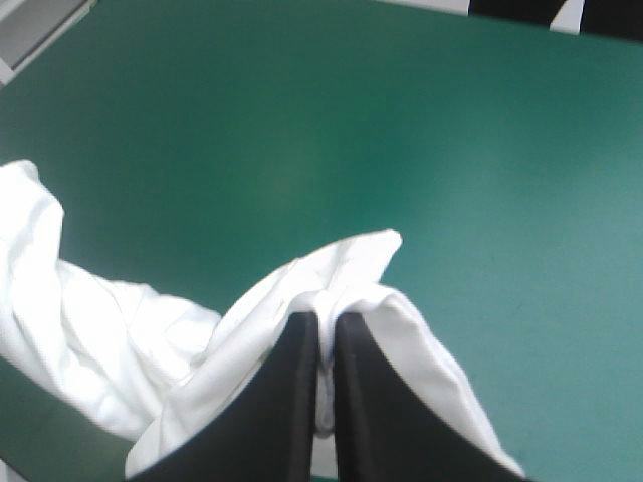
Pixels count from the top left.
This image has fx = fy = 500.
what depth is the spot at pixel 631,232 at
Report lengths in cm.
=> I'd say 48.7 centimeters.
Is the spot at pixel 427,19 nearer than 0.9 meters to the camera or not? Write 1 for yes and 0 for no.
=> 1
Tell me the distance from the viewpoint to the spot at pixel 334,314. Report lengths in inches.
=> Roughly 4.5 inches.
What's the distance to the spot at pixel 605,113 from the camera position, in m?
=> It's 0.570 meters away.
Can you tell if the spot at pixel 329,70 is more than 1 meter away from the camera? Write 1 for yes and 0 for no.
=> 0
